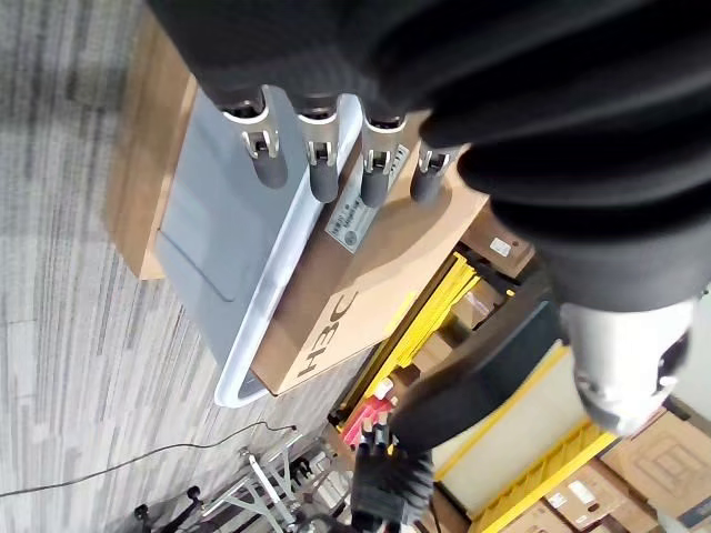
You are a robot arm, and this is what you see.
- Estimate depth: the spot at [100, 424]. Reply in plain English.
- In this image, the depth of the spot at [100, 424] is roughly 100.6 centimetres.
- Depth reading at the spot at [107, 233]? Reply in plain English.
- From the lens, the spot at [107, 233] is about 67.4 centimetres away.
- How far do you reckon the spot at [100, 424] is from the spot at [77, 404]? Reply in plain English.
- Straight-line distance, the spot at [100, 424] to the spot at [77, 404]: 14.1 centimetres.
